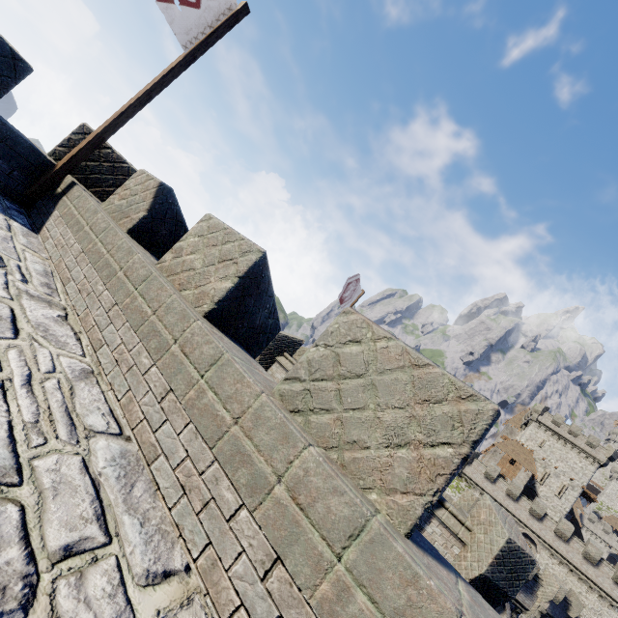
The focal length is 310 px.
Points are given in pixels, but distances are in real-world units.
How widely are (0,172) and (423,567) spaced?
26.0 ft

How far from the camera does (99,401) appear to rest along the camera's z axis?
2621 mm

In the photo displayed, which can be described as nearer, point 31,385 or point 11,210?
point 31,385

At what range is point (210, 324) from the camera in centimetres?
323

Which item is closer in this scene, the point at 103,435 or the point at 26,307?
the point at 103,435

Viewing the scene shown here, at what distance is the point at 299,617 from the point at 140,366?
224 cm

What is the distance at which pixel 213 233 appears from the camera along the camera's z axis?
12.6 feet

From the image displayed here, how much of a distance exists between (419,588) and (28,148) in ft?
25.9

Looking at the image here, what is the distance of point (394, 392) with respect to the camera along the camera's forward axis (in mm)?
2209

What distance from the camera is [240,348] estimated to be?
3.48 m

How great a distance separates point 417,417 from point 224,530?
1428 millimetres

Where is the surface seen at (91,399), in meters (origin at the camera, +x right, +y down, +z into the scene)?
(-1.80, 0.75, 2.55)

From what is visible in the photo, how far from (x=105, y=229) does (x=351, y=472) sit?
4.45 metres

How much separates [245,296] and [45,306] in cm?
210

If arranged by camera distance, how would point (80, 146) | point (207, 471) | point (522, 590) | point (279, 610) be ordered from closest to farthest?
1. point (279, 610)
2. point (207, 471)
3. point (80, 146)
4. point (522, 590)

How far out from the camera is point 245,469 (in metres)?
2.05

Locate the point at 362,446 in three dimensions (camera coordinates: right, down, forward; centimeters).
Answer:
(37, 94, 212)

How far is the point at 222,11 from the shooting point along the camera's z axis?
5887 mm

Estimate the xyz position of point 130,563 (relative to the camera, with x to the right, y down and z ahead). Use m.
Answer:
(-0.95, 1.35, 1.64)

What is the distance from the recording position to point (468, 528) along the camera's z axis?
9.05 m

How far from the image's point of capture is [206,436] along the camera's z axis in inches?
89.4

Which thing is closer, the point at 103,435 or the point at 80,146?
the point at 103,435

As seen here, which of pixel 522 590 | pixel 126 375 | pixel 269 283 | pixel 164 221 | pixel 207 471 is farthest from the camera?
pixel 522 590
